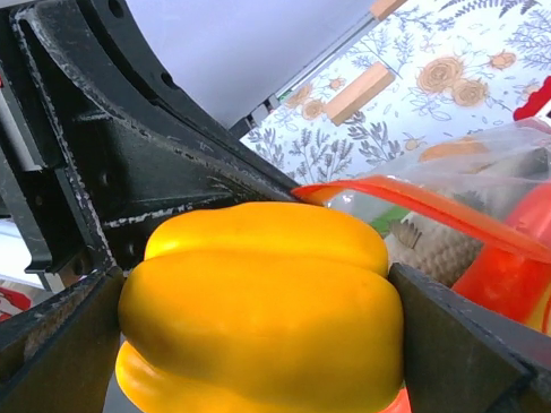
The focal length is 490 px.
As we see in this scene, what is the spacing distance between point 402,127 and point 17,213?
380 mm

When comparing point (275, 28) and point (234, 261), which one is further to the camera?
point (275, 28)

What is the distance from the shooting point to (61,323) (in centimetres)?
10.1

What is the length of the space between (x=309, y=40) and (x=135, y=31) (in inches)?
19.41

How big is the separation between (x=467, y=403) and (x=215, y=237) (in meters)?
0.075

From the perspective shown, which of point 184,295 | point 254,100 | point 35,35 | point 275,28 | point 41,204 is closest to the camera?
point 184,295

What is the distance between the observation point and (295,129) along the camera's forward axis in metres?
0.558

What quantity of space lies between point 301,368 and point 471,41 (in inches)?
17.31

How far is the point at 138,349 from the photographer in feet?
0.431

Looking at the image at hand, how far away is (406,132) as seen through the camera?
0.467 metres

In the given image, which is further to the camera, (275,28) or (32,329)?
(275,28)

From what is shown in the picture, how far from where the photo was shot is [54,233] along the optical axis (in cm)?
17.2

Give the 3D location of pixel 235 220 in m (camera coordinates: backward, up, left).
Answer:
(-0.140, -0.004, 0.011)

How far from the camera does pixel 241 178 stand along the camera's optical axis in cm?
17.0

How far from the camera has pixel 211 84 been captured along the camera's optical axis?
0.644 metres

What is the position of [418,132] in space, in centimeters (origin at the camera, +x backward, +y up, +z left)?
(-45.8, 6.8, -13.1)

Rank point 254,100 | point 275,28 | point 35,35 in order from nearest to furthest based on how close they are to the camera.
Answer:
point 35,35 → point 275,28 → point 254,100

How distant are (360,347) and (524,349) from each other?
0.044 m

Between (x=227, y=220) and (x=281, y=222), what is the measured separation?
1.5cm

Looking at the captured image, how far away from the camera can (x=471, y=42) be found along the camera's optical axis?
0.469 m

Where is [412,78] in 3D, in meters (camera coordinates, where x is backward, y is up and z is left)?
(-0.491, 0.127, -0.135)

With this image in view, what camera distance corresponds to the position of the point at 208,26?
0.588 meters

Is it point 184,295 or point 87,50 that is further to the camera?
point 87,50
